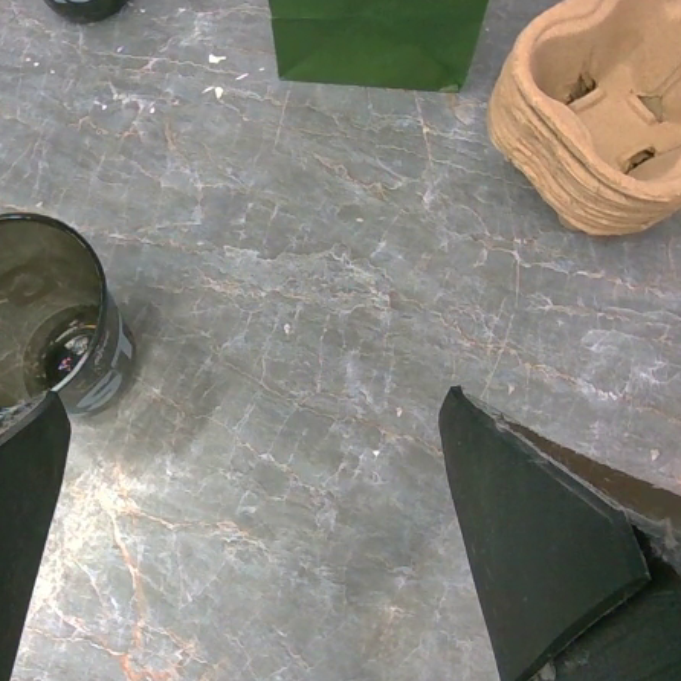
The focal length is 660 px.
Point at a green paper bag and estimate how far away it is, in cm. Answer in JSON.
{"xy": [377, 26], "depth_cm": 34.5}
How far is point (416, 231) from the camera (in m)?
0.363
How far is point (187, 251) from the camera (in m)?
0.375
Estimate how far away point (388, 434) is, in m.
0.333
